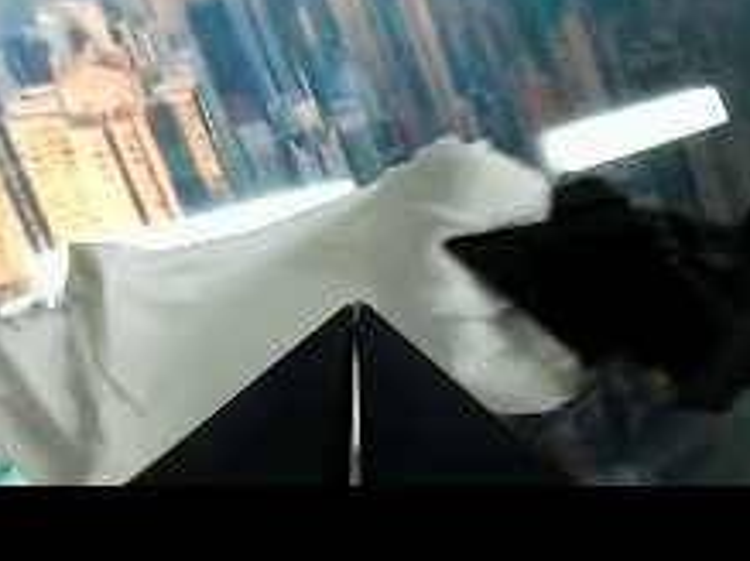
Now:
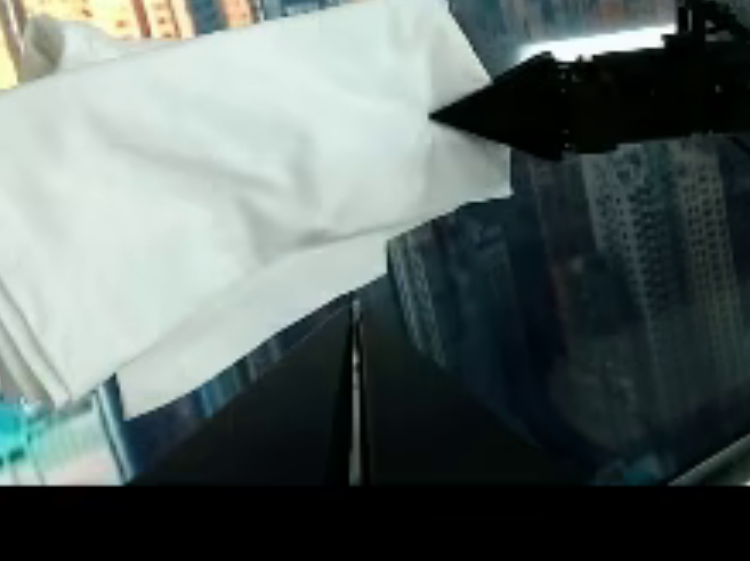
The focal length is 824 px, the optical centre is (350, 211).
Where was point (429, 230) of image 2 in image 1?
hidden
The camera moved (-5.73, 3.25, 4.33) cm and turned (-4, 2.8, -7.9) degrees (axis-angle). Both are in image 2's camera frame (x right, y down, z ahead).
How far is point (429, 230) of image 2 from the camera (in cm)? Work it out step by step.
Match in image 1: hidden, so can't triangulate
Depth ≈ 52.9 cm
